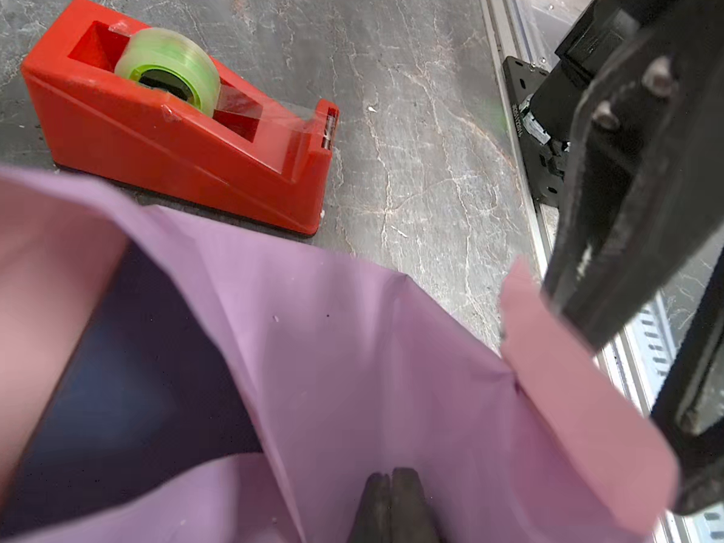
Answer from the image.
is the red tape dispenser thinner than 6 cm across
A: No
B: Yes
A
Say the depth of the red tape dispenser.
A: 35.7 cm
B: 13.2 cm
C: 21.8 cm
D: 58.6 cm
C
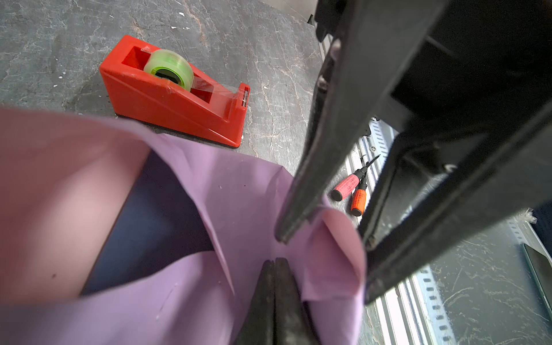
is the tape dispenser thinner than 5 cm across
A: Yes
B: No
B
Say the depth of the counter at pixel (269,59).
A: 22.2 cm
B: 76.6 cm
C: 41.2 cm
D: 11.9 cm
C
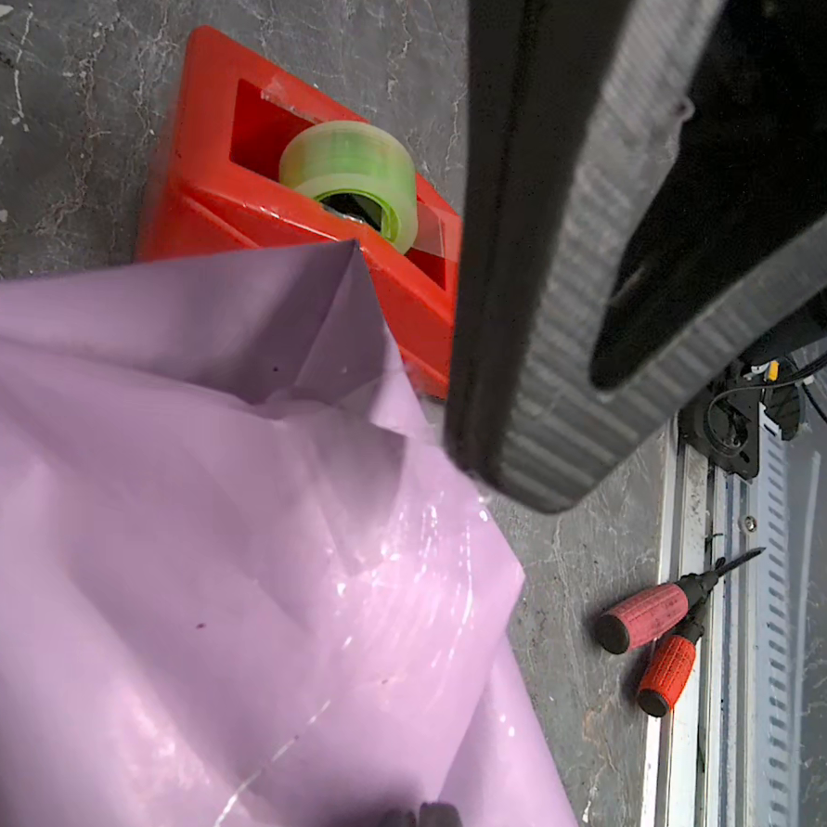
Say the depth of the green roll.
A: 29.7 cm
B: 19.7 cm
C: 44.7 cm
B
